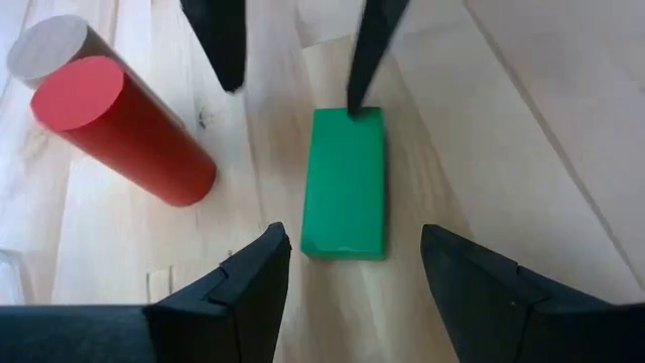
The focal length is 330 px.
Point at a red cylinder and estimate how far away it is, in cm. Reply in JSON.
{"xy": [93, 106], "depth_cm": 9.7}
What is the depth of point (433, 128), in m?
0.142
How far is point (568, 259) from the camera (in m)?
0.113
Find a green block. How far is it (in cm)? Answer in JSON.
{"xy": [344, 217], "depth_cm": 11.7}
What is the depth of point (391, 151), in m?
0.141
